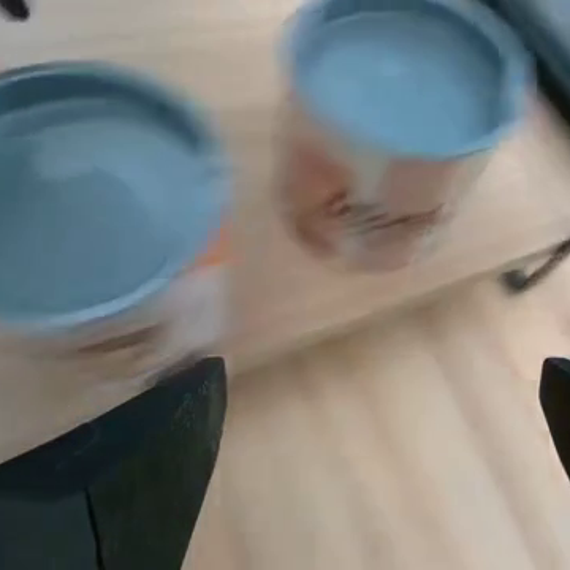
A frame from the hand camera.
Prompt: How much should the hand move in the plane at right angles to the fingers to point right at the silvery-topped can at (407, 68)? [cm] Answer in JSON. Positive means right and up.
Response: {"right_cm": 0.8, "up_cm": 6.3}

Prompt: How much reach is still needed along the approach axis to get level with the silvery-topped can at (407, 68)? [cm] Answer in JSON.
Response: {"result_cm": 6.4}

